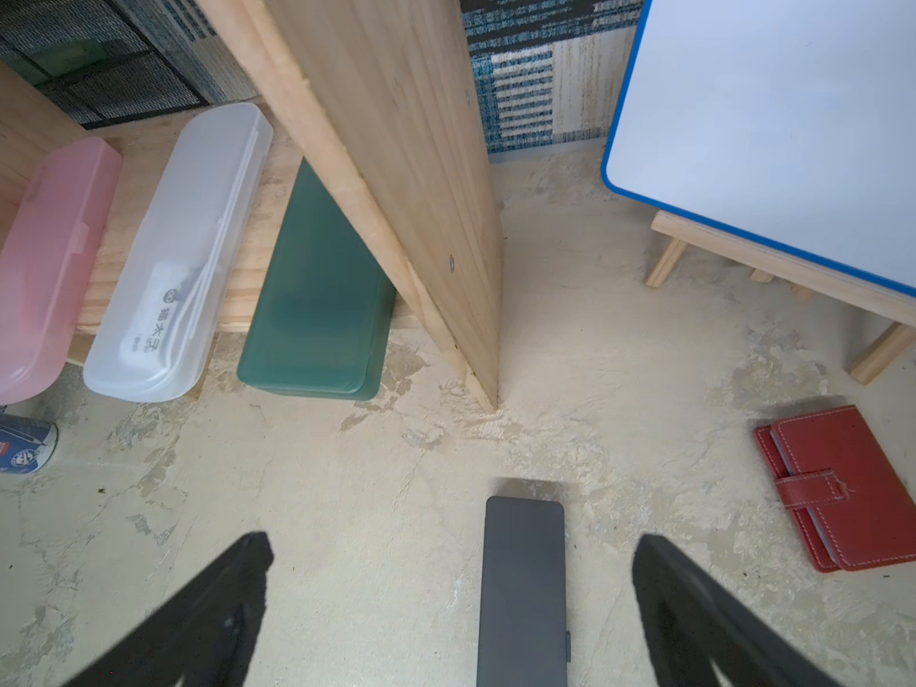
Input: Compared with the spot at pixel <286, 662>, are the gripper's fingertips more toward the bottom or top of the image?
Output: The gripper's fingertips are closer to the top edge than the spot at pixel <286, 662>.
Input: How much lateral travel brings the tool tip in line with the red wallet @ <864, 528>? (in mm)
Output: Seen from the wrist camera, the red wallet @ <864, 528> is offset from the fingertips by 304 mm right.
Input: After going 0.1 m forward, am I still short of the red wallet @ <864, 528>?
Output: yes
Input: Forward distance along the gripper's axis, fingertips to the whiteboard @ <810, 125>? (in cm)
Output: In the pointing direction, the distance still to close between the jaws and the whiteboard @ <810, 125> is 23.0 cm.
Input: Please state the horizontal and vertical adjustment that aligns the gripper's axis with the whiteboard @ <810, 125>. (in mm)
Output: To center the whiteboard @ <810, 125> on the tool axis, the gripper moves 239 mm right and 93 mm up.
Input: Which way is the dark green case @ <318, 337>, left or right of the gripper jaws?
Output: To line up with the dark green case @ <318, 337>, the gripper must shift left.
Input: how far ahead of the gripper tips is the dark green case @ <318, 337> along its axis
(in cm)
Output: The fingertips would come level with the dark green case @ <318, 337> after a forward move of 11.9 cm.
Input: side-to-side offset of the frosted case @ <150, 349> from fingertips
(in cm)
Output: Seen from the wrist camera, the frosted case @ <150, 349> is offset from the fingertips by 18.0 cm left.
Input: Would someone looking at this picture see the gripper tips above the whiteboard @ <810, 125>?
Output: No.
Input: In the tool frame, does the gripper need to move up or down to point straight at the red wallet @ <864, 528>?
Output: In the gripper's frame, pointing straight at the red wallet @ <864, 528> requires the gripper to move down.
